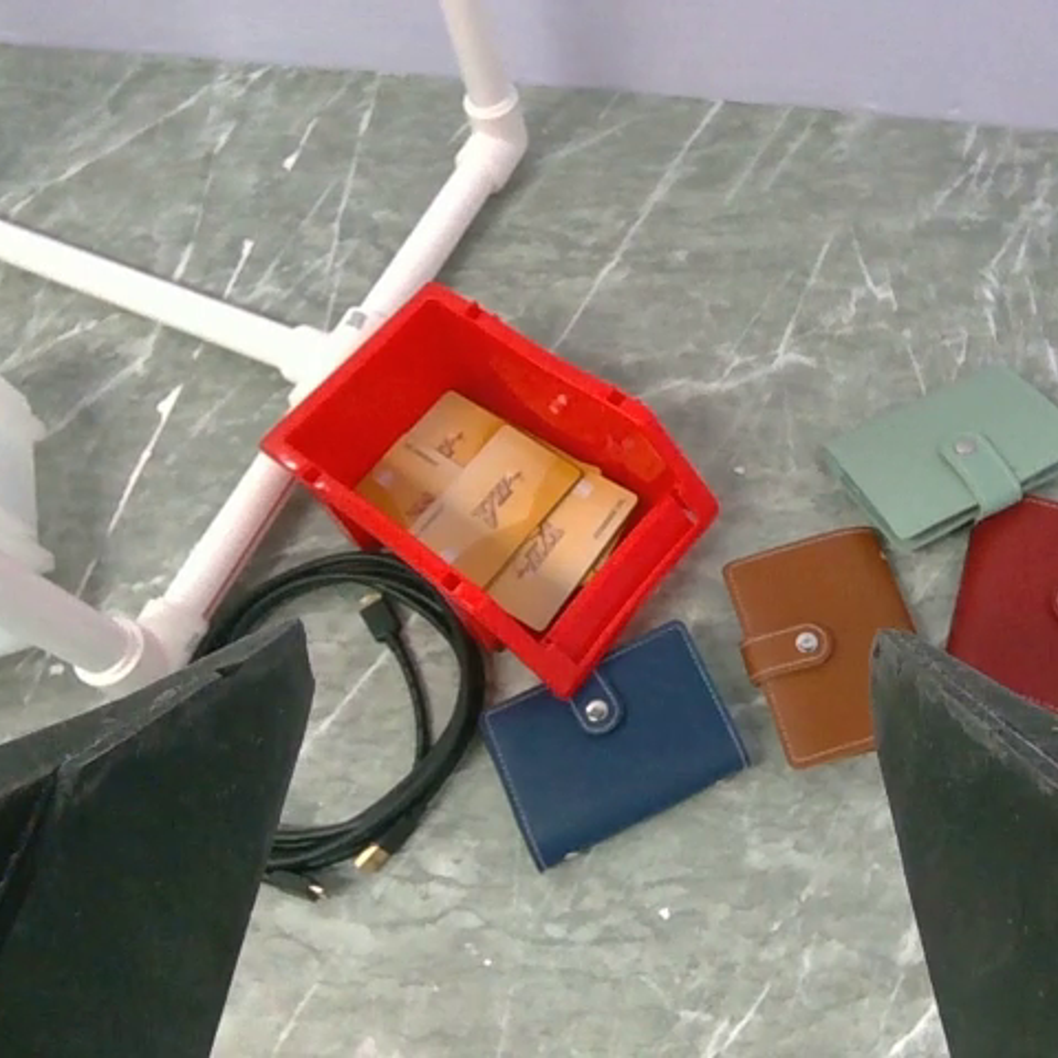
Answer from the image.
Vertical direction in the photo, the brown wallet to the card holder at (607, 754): down.
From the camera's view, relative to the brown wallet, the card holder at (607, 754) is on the left.
